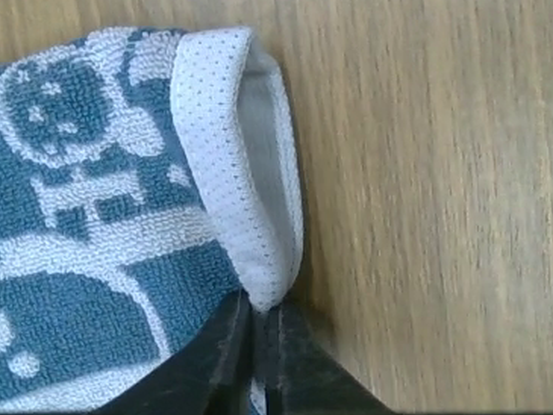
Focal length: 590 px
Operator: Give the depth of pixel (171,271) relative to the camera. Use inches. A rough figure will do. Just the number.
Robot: 6
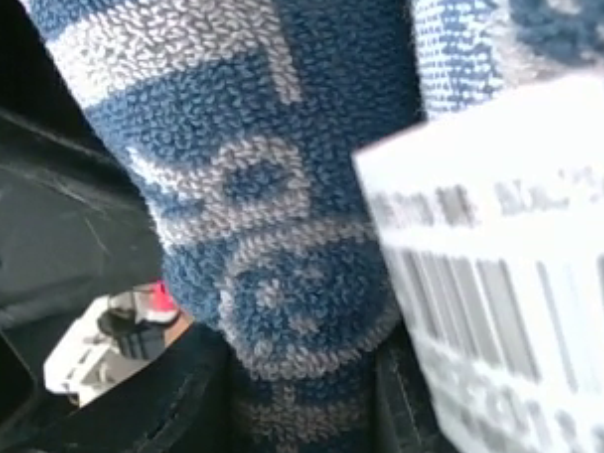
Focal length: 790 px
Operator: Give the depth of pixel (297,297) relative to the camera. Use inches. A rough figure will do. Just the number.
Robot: 4
